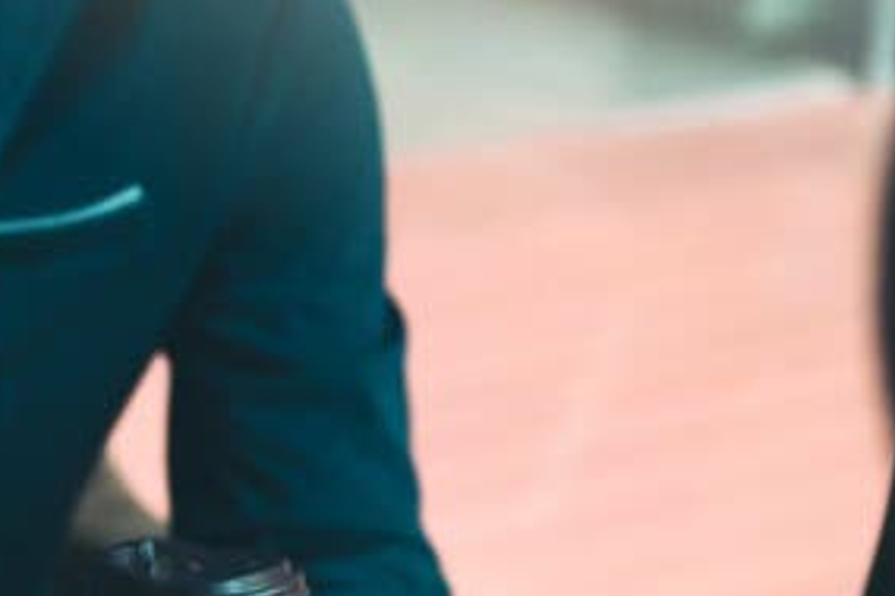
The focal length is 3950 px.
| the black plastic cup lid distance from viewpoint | 148 centimetres |
